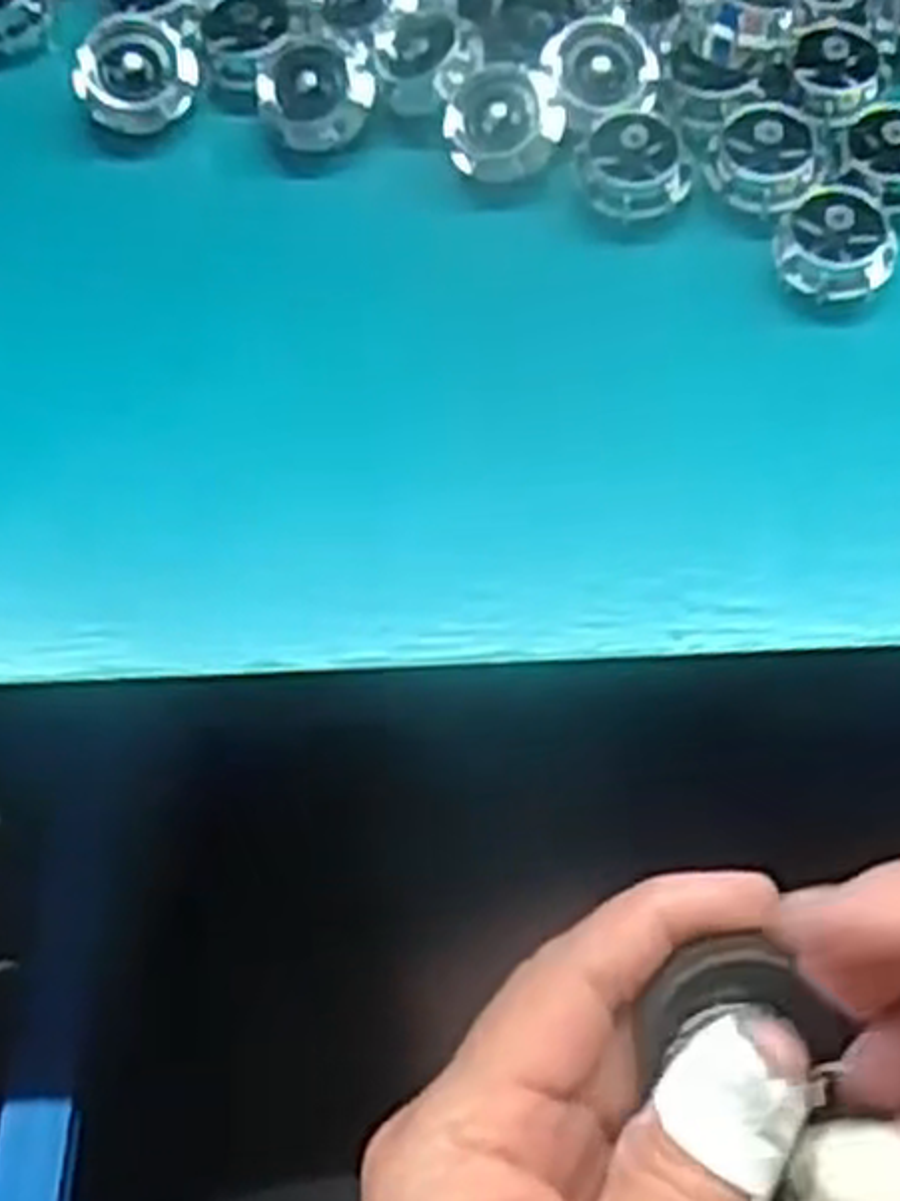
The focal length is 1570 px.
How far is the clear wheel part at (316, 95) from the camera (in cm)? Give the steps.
Edge pixels: (256, 94), (376, 94)
Actual size ≈ 2.7 cm
Size in the image = 376 − 256 = 120 px
Depth = focal length × actual size ÷ size in the image = 1570 × 2.7 ÷ 120 = 35.3 cm
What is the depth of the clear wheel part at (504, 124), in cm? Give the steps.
Edge pixels: (441, 124), (565, 124)
Actual size ≈ 2.7 cm
Size in the image = 565 − 441 = 124 px
Depth = focal length × actual size ÷ size in the image = 1570 × 2.7 ÷ 124 = 34.2 cm
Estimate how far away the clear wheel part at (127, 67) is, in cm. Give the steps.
Edge pixels: (71, 76), (200, 77)
Actual size ≈ 2.9 cm
Size in the image = √((200 − 71)² + (77 − 76)²) = 129 px
Depth = focal length × actual size ÷ size in the image = 1570 × 2.9 ÷ 129 = 35.3 cm
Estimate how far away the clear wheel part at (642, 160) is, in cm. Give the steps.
Edge pixels: (577, 170), (693, 170)
Actual size ≈ 2.5 cm
Size in the image = 693 − 577 = 116 px
Depth = focal length × actual size ÷ size in the image = 1570 × 2.5 ÷ 116 = 33.8 cm
